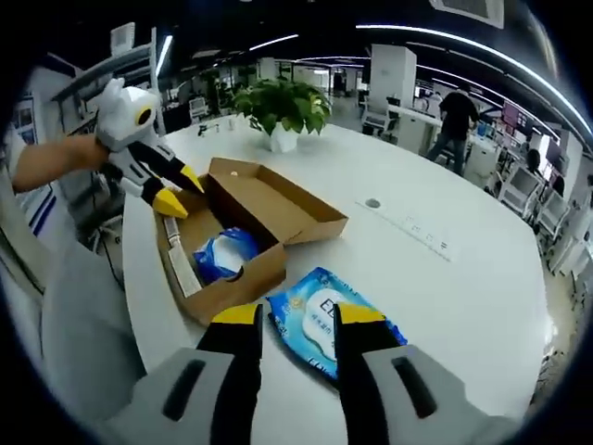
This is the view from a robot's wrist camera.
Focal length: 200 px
> nearer the camera? the spot at column 251, row 167 or the spot at column 376, row 79
The spot at column 251, row 167
> Depth of the spot at column 431, row 138 from the viewer in metres?
2.47m
> What's the depth to the spot at column 288, row 373 in metres?
0.20m
> Quick one: depth of the spot at column 292, row 73 in metres?
5.14m
> what's the real distance the spot at column 251, row 167 to the spot at column 431, row 138
I need it in metres.
3.28m
> Quick one: depth of the spot at column 267, row 73 in metres?
5.03m
